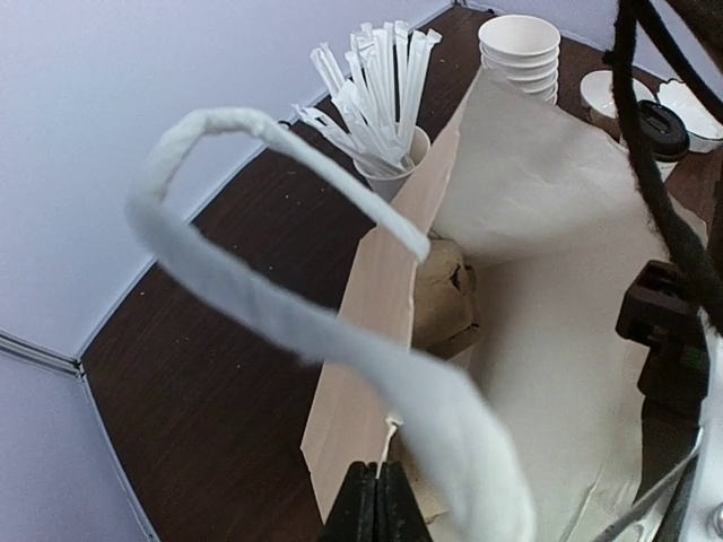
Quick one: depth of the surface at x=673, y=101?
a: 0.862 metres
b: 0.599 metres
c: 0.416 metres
c: 0.416 metres
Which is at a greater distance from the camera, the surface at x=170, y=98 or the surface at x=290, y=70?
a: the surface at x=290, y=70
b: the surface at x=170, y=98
a: the surface at x=290, y=70
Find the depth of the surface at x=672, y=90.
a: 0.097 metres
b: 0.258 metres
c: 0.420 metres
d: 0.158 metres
c: 0.420 metres
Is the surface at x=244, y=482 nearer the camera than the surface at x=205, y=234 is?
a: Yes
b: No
a: Yes
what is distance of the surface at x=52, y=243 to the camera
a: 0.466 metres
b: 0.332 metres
a: 0.466 metres
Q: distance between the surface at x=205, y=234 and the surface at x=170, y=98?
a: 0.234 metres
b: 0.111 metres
a: 0.234 metres
